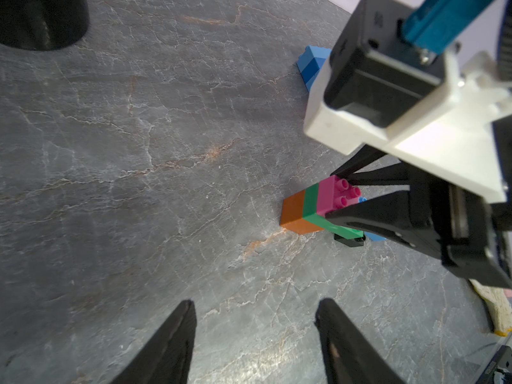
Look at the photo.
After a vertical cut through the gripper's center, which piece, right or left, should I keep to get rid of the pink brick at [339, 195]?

left

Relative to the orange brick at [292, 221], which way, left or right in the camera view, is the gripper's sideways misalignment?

left

